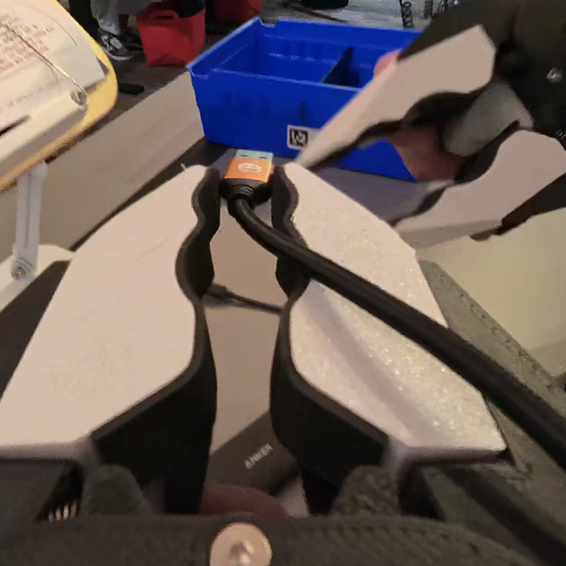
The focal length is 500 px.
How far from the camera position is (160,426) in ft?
0.230

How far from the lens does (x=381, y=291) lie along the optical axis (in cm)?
8.5

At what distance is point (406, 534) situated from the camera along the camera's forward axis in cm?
5.6

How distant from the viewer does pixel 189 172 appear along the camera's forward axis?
0.118 metres

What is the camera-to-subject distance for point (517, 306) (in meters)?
0.427

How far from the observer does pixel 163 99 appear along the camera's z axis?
709 millimetres
